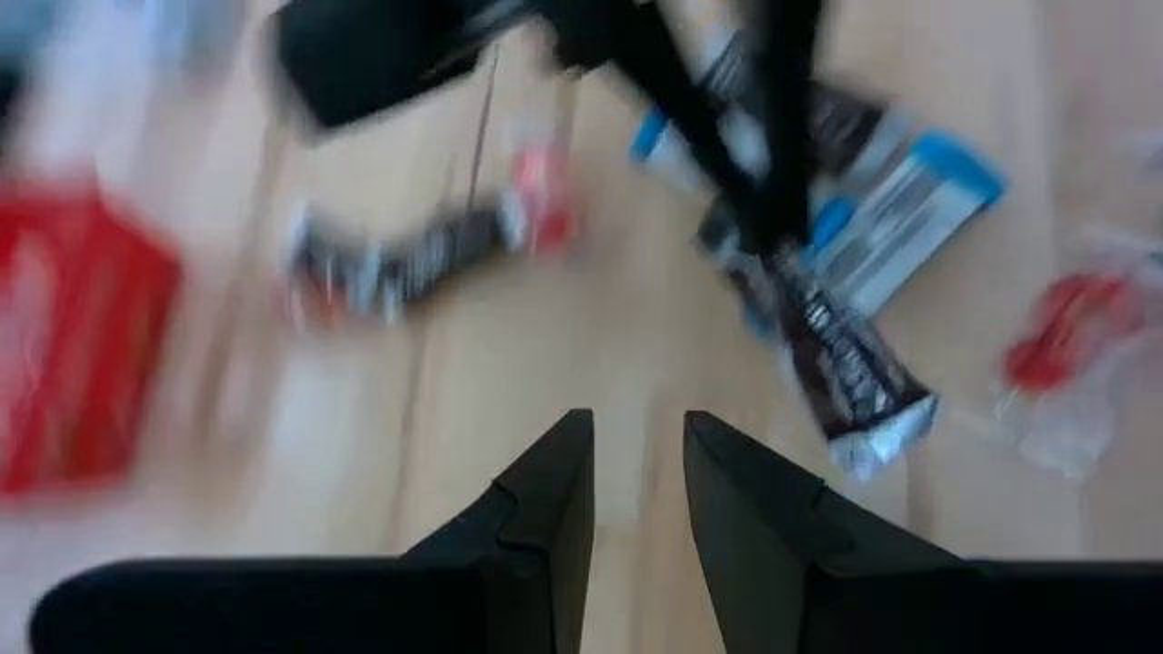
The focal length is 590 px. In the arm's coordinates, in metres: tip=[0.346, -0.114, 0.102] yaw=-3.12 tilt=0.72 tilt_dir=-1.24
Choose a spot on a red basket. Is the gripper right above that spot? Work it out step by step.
Red basket: pixel (91, 275)
Where the gripper would land: (695, 483)
Error right in the picture ≈ -0.253 m
Error up in the picture ≈ 0.090 m
Picture right, in the arm's axes = (cos(yaw), sin(yaw)) = (cos(-3.12), sin(-3.12)) = (-1.000, -0.022)
Picture up, in the arm's axes = (-sin(yaw), cos(yaw)) = (0.022, -1.000)
Move = error right * picture right + error up * picture up = -0.253 * (-1.000, -0.022) + 0.090 * (0.022, -1.000) = (0.255, -0.084) m
Target = tip + move = (0.346, -0.114) + (0.255, -0.084) = (0.601, -0.198) m
Length of the move = sqrt(0.255^2 + (-0.084)^2) = 0.268 m
Lined up (within 0.02 m)? 0.268 >= 0.02, so no
